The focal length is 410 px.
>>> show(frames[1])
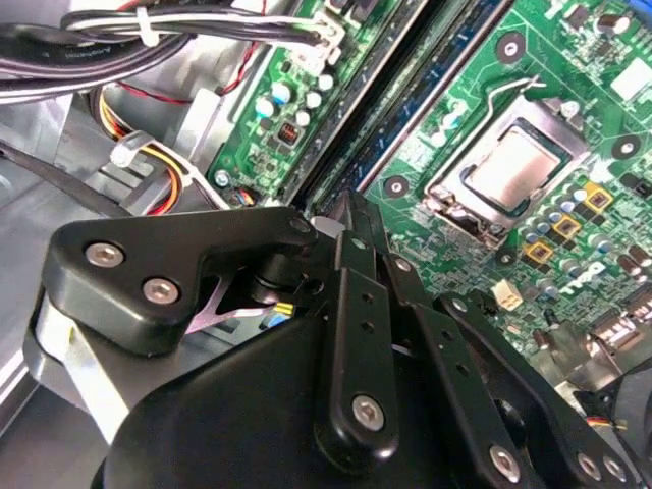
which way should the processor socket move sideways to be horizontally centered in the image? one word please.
left

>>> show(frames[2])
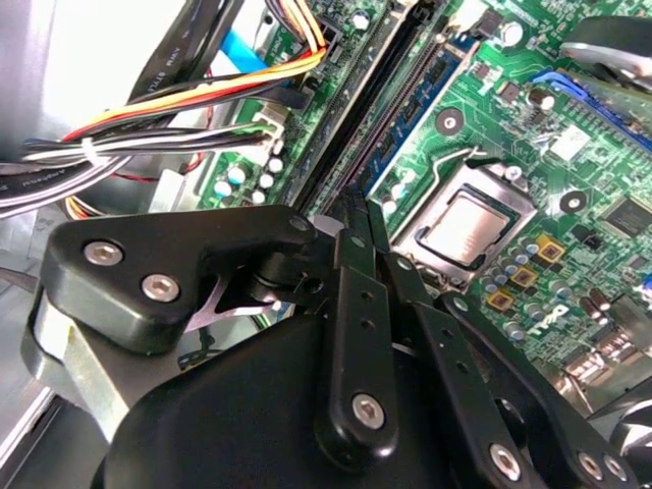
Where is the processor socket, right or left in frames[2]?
right

